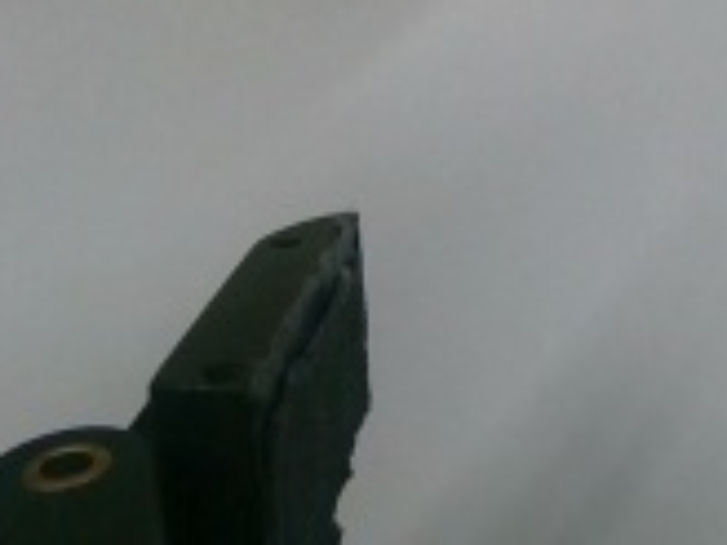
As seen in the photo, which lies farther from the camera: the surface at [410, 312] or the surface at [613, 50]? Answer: The surface at [613, 50]
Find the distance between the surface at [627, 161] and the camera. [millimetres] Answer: Approx. 198 mm
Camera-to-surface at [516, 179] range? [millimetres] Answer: Approx. 197 mm
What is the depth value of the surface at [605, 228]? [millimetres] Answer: Approx. 190 mm
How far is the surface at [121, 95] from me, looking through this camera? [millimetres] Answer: Approx. 213 mm
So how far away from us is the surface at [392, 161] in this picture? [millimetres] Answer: Approx. 201 mm
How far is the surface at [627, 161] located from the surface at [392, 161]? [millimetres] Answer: Approx. 50 mm
